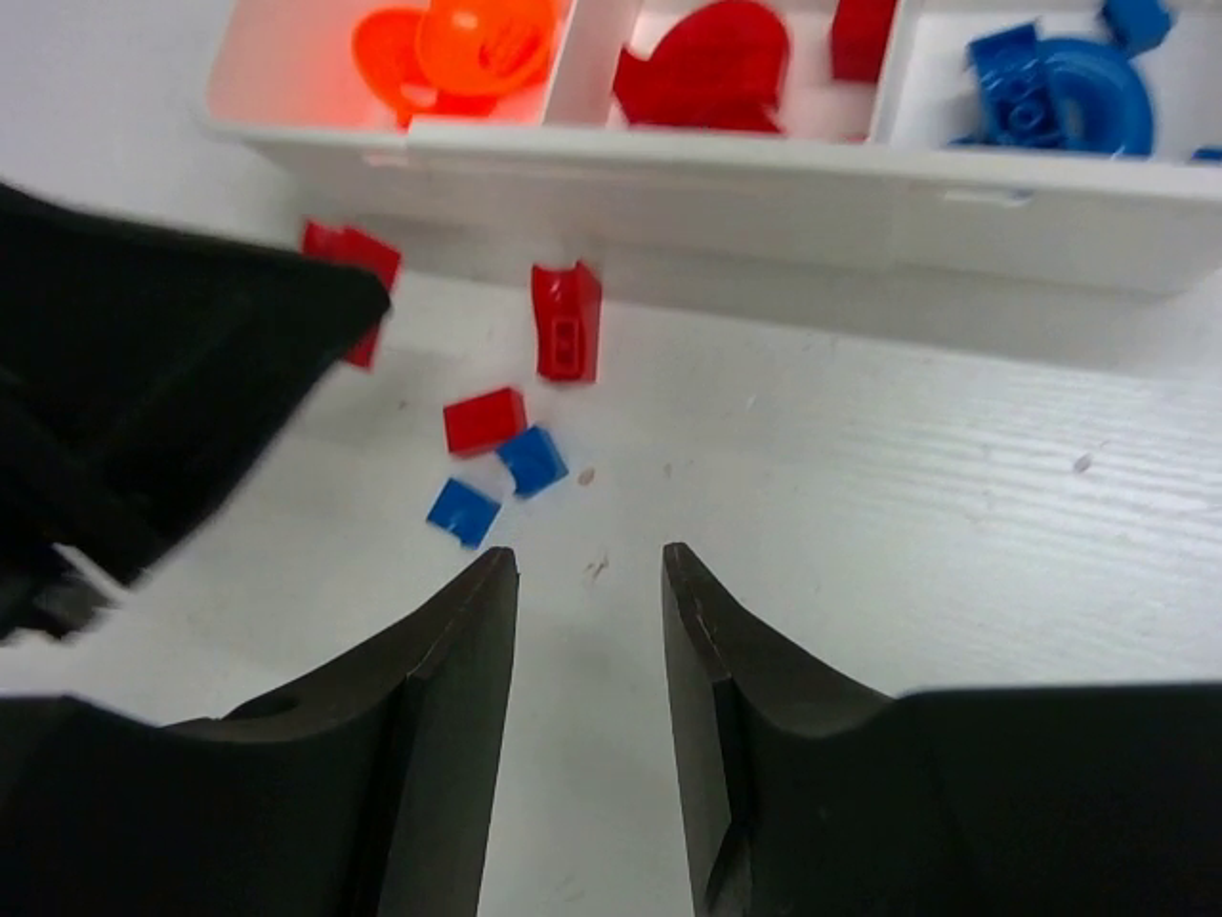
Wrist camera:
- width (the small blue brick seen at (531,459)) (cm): 1.6
